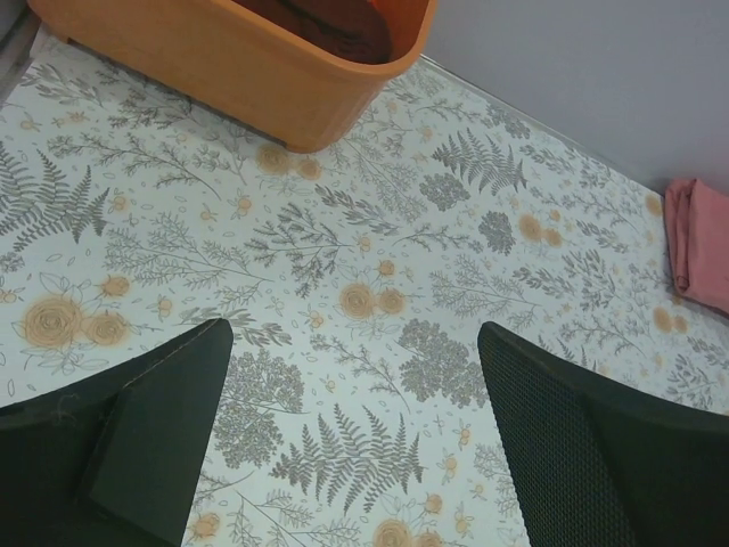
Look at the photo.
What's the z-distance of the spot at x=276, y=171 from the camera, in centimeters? 49.1 cm
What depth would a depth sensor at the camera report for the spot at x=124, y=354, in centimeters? 38.4 cm
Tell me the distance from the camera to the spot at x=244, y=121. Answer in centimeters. 46.7 cm
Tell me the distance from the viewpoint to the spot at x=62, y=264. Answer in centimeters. 38.6 cm
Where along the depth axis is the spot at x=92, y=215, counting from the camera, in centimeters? 40.6 cm
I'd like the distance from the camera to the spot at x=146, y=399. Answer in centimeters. 9.2 cm
